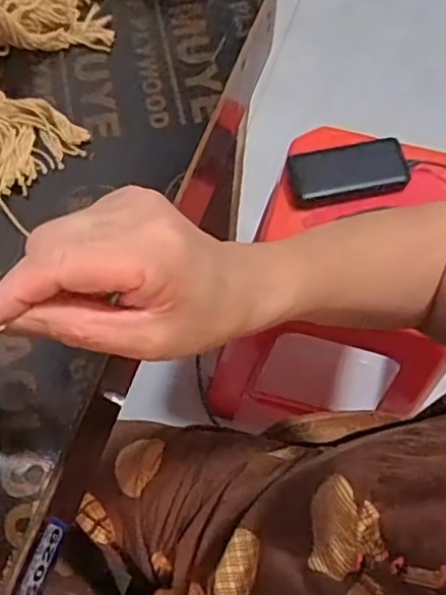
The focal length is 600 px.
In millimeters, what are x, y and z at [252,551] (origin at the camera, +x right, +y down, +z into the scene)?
(22, 189, 430)

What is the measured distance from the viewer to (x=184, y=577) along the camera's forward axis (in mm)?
507

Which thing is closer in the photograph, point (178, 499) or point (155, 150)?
point (155, 150)

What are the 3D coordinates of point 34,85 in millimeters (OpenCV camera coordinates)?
(-147, -162, 479)

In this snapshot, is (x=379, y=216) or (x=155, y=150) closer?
(x=379, y=216)

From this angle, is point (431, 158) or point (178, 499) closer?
point (178, 499)

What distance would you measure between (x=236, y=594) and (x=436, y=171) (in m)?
0.657

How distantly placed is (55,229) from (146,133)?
23.4 cm

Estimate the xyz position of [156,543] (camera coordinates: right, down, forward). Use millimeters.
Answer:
(-64, 240, 559)

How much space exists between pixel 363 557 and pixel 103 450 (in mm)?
325

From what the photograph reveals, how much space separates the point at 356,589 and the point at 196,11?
444 millimetres

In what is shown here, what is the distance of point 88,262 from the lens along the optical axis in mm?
232

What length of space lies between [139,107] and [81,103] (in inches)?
1.74

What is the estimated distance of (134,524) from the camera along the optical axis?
1.888ft

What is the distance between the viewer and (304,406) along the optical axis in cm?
104.1

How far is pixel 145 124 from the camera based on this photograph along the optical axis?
0.464 meters

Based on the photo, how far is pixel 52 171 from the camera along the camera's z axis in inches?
17.49

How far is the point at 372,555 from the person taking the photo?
12.28 inches

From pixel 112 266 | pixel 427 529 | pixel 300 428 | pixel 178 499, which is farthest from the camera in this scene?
pixel 300 428

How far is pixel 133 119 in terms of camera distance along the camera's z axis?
46.4cm

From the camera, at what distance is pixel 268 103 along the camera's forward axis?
5.476 ft

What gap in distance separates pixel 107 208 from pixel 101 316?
4.5 centimetres

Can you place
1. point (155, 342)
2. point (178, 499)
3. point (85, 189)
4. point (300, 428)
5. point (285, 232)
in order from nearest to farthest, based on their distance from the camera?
point (155, 342), point (85, 189), point (178, 499), point (300, 428), point (285, 232)
